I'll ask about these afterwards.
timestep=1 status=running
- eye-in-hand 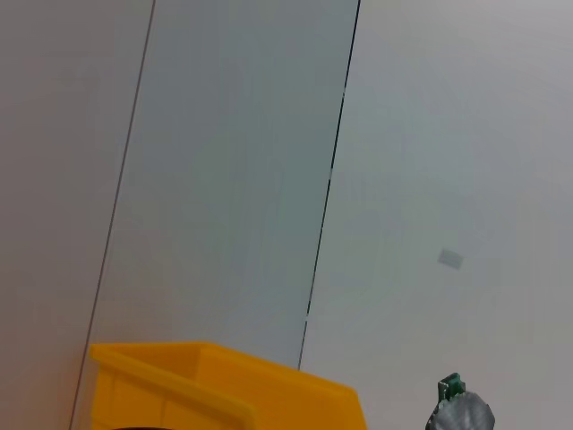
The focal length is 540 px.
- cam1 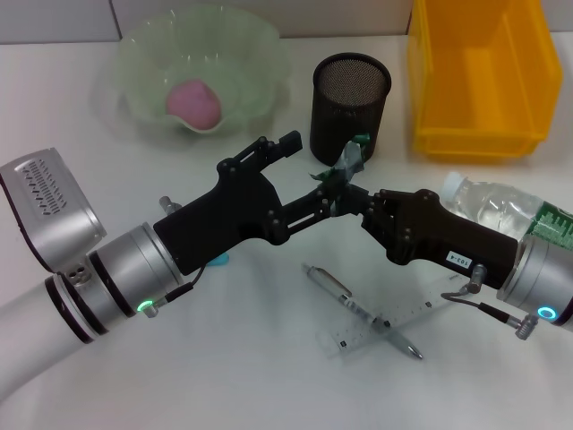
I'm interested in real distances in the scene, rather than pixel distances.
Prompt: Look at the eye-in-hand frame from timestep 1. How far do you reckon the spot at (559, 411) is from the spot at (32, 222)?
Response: 627 mm

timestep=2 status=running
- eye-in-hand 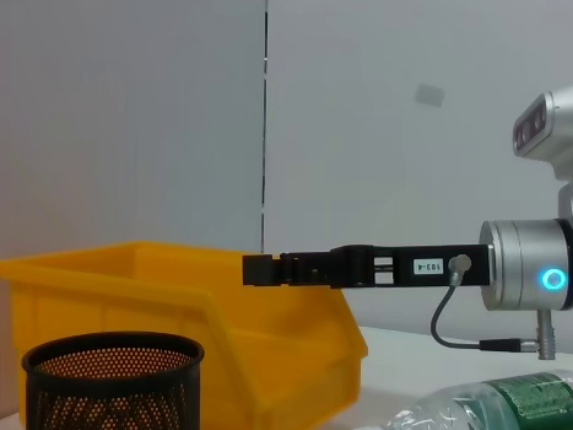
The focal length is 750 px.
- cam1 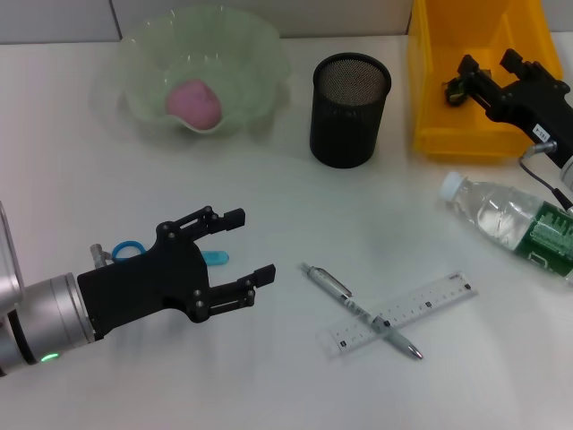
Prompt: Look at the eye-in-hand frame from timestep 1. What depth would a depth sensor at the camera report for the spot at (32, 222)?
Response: 436 mm

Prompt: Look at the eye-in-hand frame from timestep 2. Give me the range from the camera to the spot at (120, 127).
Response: 656 mm

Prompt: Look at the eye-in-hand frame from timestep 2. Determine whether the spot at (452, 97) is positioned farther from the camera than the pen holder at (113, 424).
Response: yes

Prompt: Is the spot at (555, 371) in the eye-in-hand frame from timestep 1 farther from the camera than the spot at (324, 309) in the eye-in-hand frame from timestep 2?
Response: yes

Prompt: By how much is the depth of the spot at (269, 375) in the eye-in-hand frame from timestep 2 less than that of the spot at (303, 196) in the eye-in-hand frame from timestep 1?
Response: 233 mm

